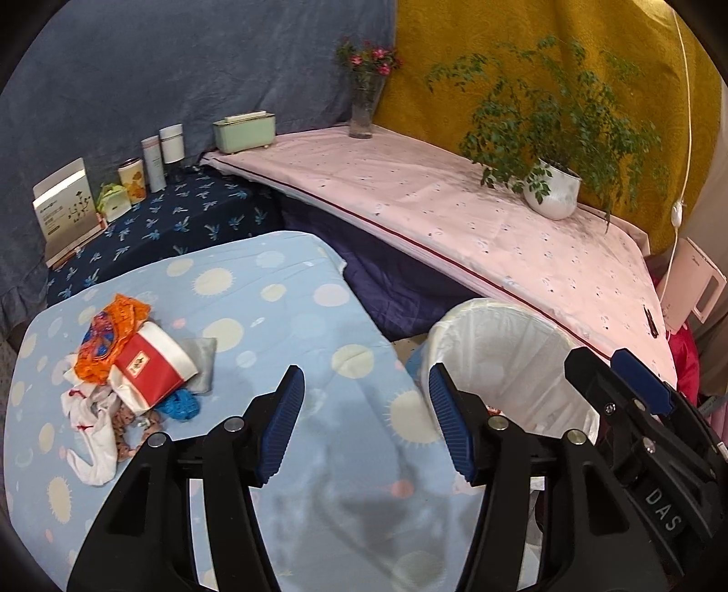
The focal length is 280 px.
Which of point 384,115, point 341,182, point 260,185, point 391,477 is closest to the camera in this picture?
point 391,477

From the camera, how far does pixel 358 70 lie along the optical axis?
794 millimetres

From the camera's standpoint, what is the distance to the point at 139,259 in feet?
1.57

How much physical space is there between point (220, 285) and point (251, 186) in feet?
1.53

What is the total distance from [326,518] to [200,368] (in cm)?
19.8

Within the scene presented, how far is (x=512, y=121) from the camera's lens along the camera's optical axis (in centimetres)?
46.1

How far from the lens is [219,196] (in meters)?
0.66

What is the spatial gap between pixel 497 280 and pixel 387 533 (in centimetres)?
35.1

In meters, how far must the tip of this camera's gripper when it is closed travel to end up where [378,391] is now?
0.16

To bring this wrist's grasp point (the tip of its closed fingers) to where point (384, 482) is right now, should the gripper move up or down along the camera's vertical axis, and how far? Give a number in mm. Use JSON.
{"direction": "down", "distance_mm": 129}

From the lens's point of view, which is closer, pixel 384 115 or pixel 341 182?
pixel 341 182

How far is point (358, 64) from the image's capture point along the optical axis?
754 millimetres

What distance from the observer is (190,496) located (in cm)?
16.5

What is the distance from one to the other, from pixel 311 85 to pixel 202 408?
1160mm

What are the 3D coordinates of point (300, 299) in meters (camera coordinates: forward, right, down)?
(0.361, -0.084, 0.005)

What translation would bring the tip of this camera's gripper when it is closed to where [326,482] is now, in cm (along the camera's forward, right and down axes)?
(7.1, -3.4, 12.7)

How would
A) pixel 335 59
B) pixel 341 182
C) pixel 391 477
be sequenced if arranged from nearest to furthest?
pixel 391 477
pixel 341 182
pixel 335 59

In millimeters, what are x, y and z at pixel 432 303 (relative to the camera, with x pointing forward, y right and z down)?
(703, 174, 20)

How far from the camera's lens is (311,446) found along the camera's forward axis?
0.23m

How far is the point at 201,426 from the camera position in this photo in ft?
0.72

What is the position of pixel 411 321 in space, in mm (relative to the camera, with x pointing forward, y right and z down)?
(775, 129, 73)

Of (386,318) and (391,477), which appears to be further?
(386,318)

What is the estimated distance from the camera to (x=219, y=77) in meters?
0.63

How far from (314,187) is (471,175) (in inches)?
19.18

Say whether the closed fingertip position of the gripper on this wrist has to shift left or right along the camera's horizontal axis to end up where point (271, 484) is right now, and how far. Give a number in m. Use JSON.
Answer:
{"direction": "left", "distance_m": 0.081}

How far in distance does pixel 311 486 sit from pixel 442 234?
1.279 feet
